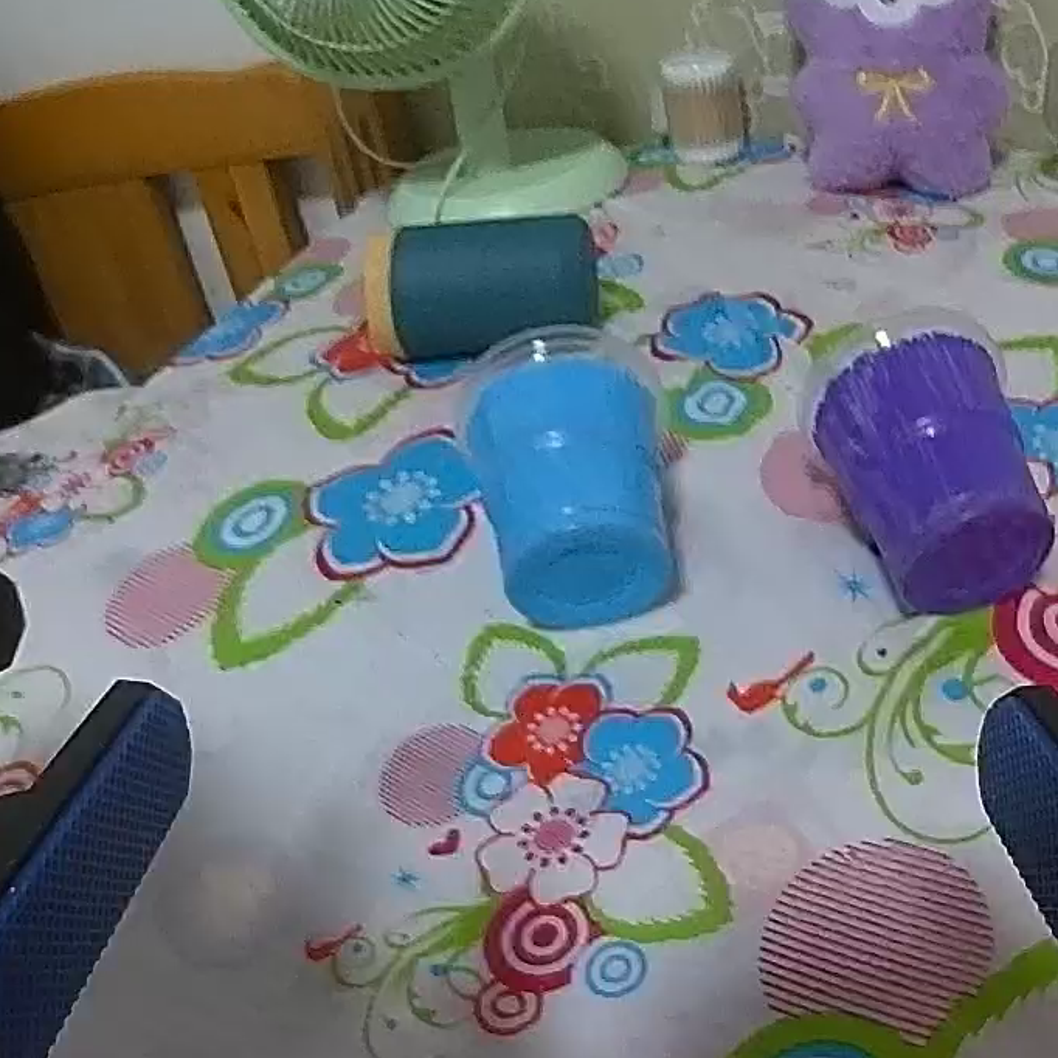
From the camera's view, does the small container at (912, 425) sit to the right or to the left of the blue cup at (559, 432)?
Right
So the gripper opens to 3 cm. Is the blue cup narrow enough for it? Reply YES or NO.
NO
